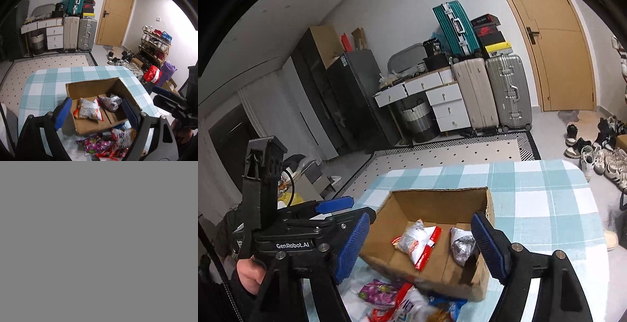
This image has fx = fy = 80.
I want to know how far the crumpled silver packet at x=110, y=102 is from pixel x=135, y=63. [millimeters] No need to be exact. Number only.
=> 1823
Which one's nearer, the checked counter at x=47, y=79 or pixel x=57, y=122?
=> pixel x=57, y=122
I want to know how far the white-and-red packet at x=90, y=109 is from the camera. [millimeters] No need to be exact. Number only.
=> 261
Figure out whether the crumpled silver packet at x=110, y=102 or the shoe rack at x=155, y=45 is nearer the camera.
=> crumpled silver packet
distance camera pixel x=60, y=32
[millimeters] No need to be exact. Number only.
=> 1382
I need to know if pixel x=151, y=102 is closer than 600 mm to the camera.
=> yes
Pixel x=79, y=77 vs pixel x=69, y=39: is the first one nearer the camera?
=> yes
